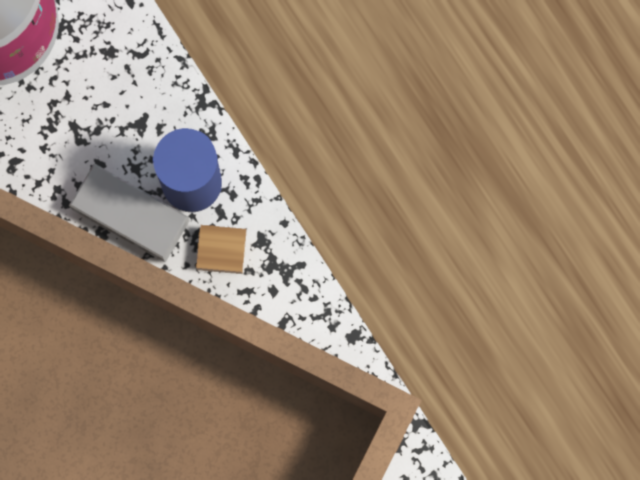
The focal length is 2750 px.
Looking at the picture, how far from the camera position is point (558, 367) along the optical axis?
2127mm

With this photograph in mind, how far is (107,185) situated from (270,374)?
12.4cm

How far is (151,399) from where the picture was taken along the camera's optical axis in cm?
137.1

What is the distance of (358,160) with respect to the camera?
2144 millimetres

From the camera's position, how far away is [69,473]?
4.484ft

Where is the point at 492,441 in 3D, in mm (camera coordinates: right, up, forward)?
(133, -155, 2120)

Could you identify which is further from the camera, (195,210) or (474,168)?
(474,168)

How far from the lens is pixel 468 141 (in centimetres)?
214.6

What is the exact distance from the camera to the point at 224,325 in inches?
51.31

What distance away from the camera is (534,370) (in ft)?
6.977

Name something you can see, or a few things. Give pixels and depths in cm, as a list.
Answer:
- cylinder (188,169): 130.6 cm

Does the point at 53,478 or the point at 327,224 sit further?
the point at 327,224

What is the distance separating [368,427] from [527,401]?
766 mm

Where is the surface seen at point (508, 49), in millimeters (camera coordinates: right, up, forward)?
(148, 149, 2155)

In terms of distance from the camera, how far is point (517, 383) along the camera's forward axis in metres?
2.125

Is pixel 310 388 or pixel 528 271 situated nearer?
pixel 310 388

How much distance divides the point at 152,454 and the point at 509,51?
0.859 m

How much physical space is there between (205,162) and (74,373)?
0.140 metres
